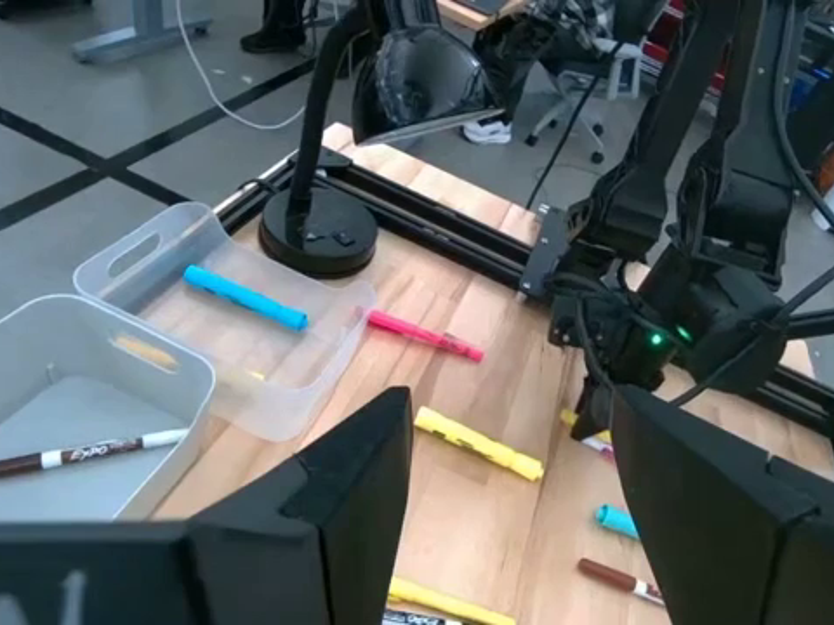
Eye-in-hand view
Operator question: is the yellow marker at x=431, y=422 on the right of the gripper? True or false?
false
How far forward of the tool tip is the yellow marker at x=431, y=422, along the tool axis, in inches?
13in or so.
